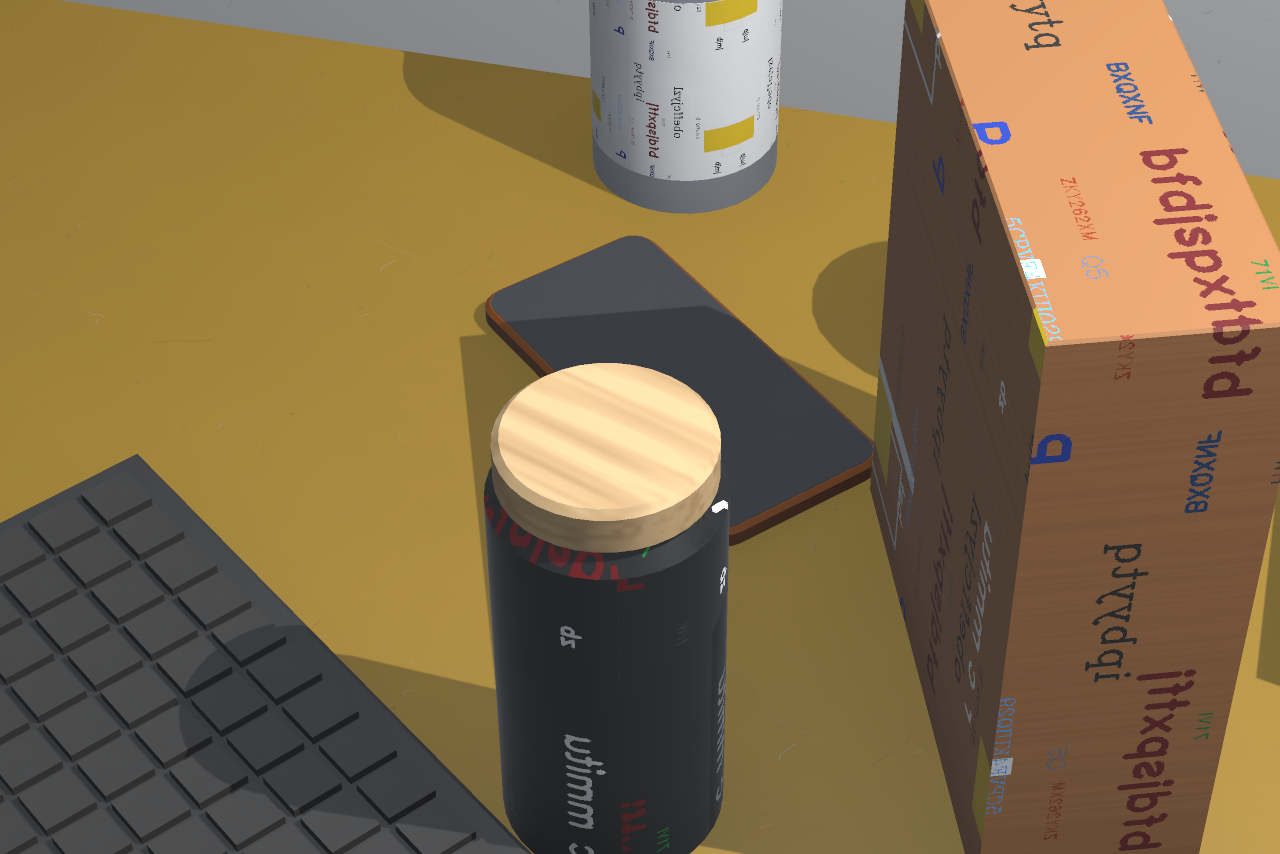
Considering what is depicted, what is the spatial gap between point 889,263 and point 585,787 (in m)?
0.187

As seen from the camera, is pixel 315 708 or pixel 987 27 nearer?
pixel 987 27

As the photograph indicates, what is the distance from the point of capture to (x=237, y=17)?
148.5 cm

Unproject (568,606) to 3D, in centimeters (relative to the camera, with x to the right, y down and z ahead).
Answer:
(-1.8, 4.5, 66.7)

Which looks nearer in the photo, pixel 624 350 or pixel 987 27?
pixel 987 27

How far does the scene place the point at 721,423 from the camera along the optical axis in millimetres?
873

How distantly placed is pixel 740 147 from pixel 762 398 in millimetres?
116

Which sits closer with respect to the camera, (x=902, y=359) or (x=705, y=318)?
(x=902, y=359)

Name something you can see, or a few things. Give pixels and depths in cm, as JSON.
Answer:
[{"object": "phone", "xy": [703, 350], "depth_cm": 90.0}]

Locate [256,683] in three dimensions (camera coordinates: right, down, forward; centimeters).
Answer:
(-11.3, 7.5, 78.2)

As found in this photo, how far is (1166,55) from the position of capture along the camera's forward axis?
0.687 m

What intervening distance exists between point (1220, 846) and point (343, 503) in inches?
11.62

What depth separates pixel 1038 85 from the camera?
0.677 m

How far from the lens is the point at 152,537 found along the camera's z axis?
0.823 m

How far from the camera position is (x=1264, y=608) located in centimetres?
82.2

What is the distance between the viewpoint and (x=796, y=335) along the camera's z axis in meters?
0.918

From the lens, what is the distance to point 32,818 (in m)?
0.746
